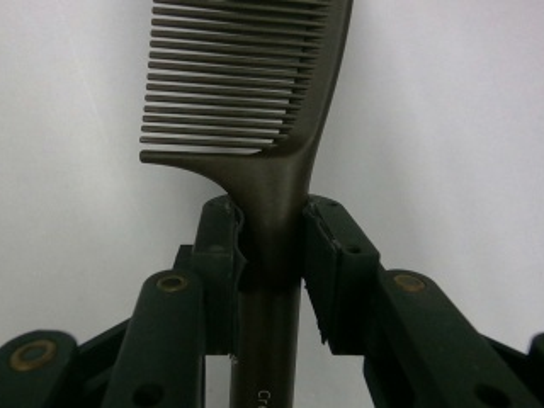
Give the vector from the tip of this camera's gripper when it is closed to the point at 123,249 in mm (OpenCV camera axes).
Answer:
(-51, 10, 14)

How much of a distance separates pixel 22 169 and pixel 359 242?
114 millimetres

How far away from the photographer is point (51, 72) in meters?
0.118

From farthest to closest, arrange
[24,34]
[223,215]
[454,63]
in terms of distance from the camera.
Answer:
[454,63] > [24,34] > [223,215]

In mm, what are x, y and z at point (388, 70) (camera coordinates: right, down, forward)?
(43, -50, 141)

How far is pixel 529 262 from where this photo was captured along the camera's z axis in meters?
0.157

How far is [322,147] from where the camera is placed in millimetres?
138

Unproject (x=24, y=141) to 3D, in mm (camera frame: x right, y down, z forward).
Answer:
(-84, -21, 118)

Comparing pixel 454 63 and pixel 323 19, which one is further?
pixel 454 63

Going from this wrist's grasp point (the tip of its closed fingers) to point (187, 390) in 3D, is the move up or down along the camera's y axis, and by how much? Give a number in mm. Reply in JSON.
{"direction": "down", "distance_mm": 17}

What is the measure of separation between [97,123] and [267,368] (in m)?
0.096

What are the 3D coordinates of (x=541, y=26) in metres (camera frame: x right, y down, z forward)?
(0.104, -0.069, 0.152)

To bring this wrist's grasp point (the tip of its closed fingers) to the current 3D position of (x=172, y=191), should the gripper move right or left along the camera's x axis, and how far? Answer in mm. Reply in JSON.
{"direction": "left", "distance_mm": 34}

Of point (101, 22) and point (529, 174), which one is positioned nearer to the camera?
point (101, 22)

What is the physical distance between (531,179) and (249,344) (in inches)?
5.37

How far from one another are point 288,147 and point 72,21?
95 millimetres

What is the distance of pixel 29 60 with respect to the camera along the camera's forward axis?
11.7cm

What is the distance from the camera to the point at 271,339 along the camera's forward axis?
0.081 meters

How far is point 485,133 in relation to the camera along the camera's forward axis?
0.150m

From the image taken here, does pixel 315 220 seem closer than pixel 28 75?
Yes

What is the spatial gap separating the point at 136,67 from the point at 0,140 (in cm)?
5.2

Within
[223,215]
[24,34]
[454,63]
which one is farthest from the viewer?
[454,63]

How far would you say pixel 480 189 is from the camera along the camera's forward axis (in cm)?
15.1

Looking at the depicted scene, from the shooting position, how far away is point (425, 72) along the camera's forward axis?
14.4cm

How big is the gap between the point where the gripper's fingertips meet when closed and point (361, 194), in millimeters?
46

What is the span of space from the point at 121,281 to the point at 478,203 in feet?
0.454

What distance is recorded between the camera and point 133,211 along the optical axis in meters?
0.126
